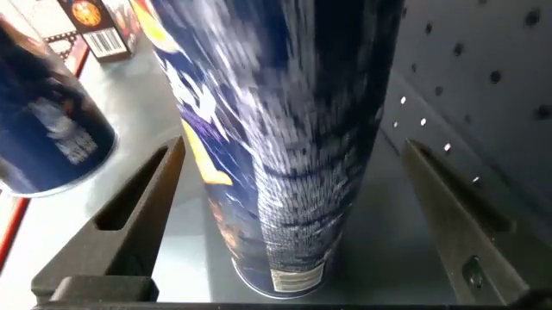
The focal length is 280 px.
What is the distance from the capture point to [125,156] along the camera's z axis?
24.8cm

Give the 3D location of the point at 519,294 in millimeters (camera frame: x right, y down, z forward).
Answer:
(55, 32, 63)

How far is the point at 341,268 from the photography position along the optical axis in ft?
0.57

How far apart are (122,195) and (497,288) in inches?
4.15

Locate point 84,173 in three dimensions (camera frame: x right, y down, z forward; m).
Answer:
(-0.121, 0.012, 0.178)

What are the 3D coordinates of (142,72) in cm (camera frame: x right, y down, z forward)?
(-15.4, -9.6, 32.9)

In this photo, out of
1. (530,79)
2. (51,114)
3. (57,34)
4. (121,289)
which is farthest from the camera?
(57,34)

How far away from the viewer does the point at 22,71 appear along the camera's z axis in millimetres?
145

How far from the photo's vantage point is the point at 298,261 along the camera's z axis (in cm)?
11.5

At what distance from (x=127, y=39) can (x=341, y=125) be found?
362 mm

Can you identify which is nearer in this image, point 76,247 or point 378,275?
point 76,247

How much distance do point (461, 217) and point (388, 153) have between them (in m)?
0.14

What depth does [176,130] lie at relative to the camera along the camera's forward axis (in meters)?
0.26

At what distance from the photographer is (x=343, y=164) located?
8.1 cm

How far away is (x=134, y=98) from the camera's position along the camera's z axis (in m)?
0.30

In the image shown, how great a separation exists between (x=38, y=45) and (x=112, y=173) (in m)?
0.11

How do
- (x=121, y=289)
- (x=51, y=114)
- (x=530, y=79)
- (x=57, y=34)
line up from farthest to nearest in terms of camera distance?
1. (x=57, y=34)
2. (x=51, y=114)
3. (x=530, y=79)
4. (x=121, y=289)

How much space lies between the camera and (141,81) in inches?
12.51

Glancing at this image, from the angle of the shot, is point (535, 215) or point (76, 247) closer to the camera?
point (76, 247)

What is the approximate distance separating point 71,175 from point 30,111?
4.3cm

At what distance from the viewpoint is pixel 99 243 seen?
0.07 meters

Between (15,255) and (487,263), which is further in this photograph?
(15,255)

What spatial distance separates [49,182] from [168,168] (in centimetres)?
11.7
